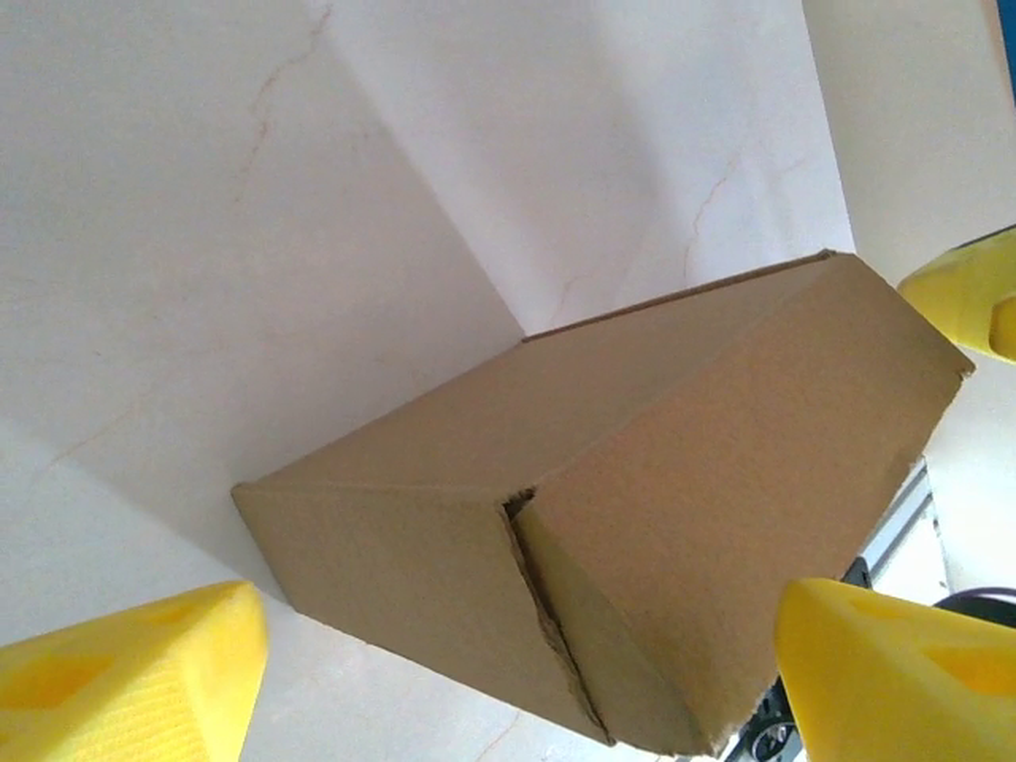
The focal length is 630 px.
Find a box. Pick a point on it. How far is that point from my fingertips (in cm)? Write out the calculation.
Where the fingertips would meet: at (519, 612), depth ≈ 9.4 cm
Box: at (637, 510), depth ≈ 10.9 cm
Ahead = object depth − fingertip depth = 10.9 − 9.4 = 1.5 cm
Right of the fingertips ≈ 2.1 cm
Down from the fingertips ≈ -1.2 cm
Total distance = √(ahead² + right² + down²) = √(1.5² + 2.1² + (-1.2)²) = 2.8 cm
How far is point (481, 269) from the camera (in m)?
0.296
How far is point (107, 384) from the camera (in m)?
0.193
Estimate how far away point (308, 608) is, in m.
0.210
